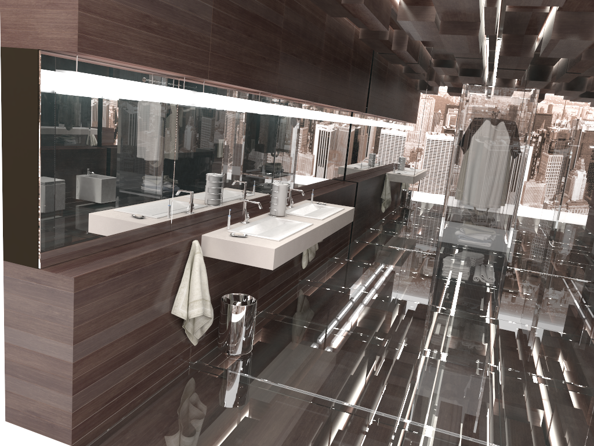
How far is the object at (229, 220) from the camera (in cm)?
337.9
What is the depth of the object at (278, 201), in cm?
401.6
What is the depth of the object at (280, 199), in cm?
401.0
